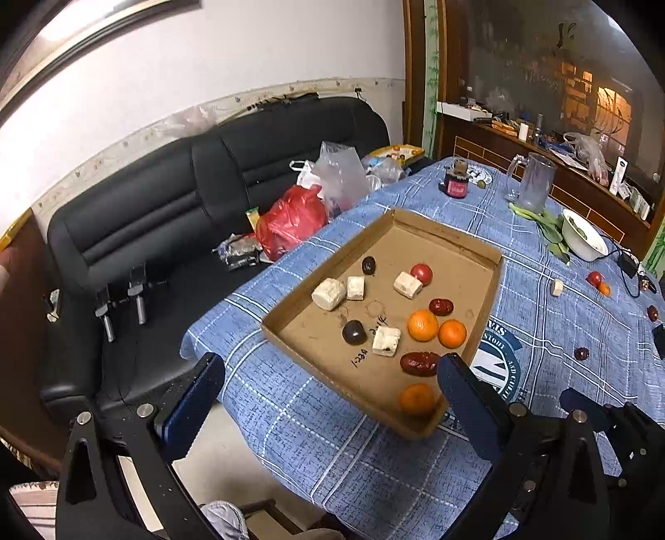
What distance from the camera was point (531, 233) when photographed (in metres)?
0.403

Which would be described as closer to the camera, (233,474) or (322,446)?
(322,446)

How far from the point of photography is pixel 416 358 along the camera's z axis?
9.44 inches

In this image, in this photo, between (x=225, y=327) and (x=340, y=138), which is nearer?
(x=225, y=327)

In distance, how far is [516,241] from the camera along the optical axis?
375 millimetres

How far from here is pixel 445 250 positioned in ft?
1.278

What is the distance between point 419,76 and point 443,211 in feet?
4.295

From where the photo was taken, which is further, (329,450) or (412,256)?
(412,256)

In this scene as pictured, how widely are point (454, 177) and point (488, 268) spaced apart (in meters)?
0.246

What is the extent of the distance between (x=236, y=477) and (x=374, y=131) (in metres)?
1.662

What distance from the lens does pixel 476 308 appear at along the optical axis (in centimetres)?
30.6

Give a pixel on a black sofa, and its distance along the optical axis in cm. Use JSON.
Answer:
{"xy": [166, 216], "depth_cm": 85.2}

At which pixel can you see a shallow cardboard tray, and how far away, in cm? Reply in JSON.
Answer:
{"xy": [449, 258], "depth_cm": 37.5}

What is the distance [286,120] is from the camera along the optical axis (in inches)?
39.11

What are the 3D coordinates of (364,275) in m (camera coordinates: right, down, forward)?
(0.045, -0.006, 0.354)

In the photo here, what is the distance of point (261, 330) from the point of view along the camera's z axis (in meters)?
0.289

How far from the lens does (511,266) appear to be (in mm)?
356

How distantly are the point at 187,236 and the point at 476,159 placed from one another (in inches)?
54.02

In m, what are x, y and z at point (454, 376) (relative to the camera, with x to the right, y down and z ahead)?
(0.050, 0.039, 0.090)
